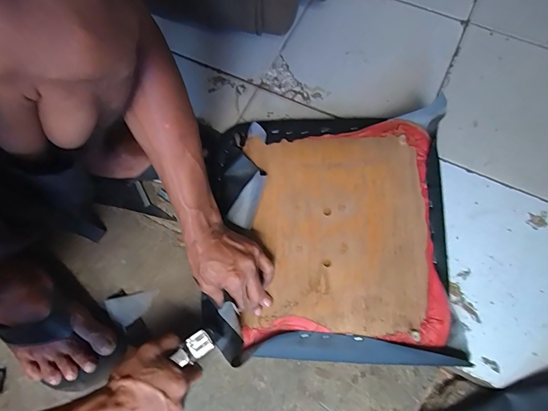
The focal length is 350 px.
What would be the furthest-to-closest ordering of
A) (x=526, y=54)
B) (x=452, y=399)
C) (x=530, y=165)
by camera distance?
(x=526, y=54) → (x=530, y=165) → (x=452, y=399)

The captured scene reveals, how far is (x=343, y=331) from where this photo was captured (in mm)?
483

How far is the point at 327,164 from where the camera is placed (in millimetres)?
545

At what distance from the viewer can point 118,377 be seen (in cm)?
39.2

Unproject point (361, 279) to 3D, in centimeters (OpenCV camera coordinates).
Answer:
(12.4, 10.4, 49.3)

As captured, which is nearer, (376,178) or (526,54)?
(376,178)

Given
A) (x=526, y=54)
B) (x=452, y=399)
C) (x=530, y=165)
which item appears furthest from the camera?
(x=526, y=54)

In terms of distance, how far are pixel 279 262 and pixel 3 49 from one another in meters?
0.400

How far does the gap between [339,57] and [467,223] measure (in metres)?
0.375

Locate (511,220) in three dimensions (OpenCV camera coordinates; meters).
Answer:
(0.368, 0.023, 0.540)

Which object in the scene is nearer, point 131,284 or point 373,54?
point 131,284

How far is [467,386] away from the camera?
483mm

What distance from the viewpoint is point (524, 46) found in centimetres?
64.8

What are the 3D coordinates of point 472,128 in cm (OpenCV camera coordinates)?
(33.9, -13.2, 59.5)

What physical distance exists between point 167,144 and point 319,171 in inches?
9.59

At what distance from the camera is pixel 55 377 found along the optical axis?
0.479 metres

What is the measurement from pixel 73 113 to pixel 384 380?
1.617ft

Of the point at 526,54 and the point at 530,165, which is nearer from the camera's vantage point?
the point at 530,165

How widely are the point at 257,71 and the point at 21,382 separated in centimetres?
61.7

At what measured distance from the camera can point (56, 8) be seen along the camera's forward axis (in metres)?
0.181

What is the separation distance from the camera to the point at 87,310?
50.4 centimetres

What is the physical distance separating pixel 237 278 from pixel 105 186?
299mm

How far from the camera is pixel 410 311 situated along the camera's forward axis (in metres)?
0.479
